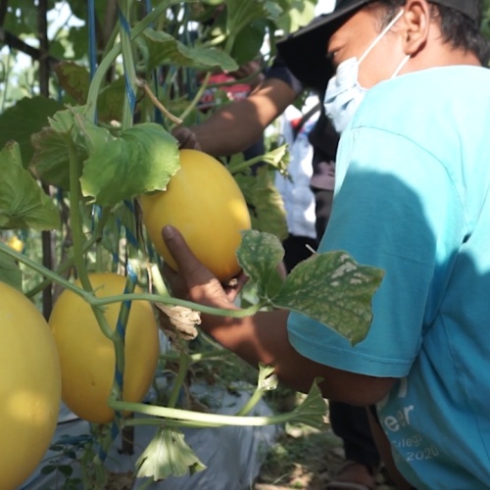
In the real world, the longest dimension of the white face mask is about 19 centimeters.
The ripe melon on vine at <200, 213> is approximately 13 centimeters in width.
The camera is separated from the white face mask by 173 centimeters.
